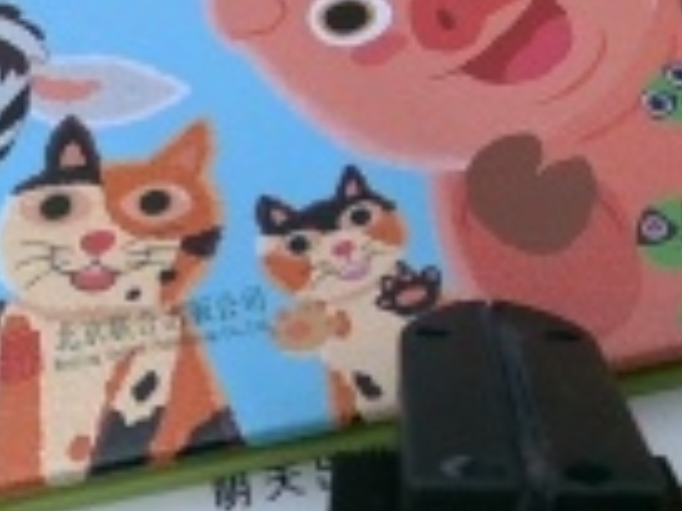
Operator: distance from camera to the point at (77, 222)?
Robot: 12.0 centimetres
Operator: If I'm looking through this camera, how far away is the point at (208, 478)?
Robot: 10.9 centimetres
Operator: Where in the image can you see the top book? If something is missing from the image, reply "None".
Robot: (72, 87)
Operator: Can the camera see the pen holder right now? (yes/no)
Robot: No
